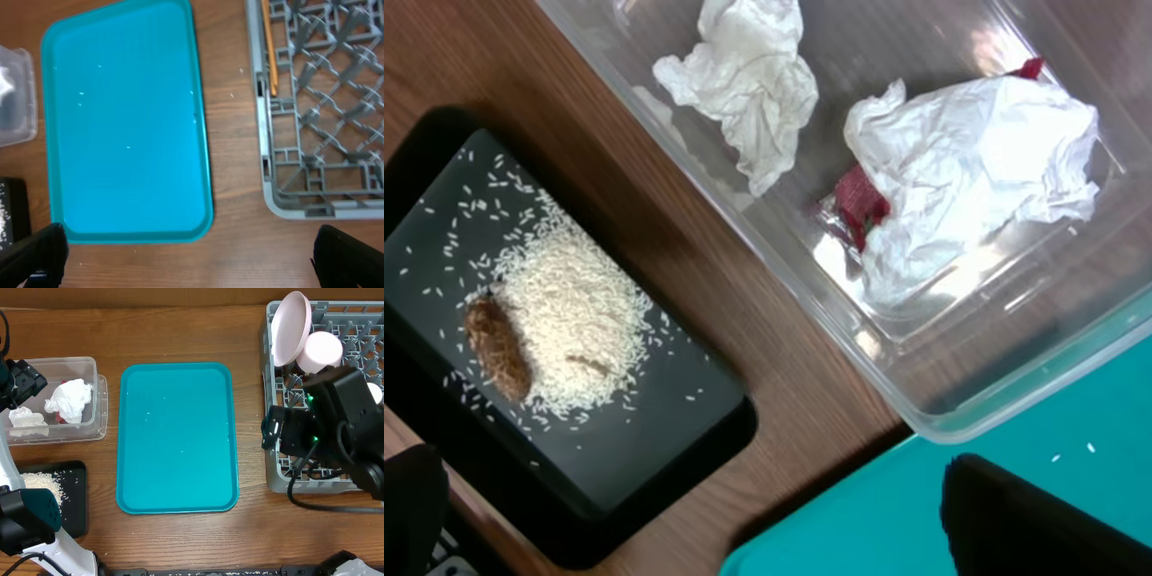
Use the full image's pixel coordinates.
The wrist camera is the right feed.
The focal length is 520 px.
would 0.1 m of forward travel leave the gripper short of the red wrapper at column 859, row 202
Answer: Yes.
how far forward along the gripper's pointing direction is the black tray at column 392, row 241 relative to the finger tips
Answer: Roughly 26.2 cm.
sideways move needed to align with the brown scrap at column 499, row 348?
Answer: From here, 13.1 cm left.
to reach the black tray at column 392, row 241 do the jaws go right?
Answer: No.
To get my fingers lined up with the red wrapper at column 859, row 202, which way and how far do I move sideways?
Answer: About 8.6 cm right.
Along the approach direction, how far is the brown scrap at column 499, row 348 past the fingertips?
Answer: 22.1 cm more.
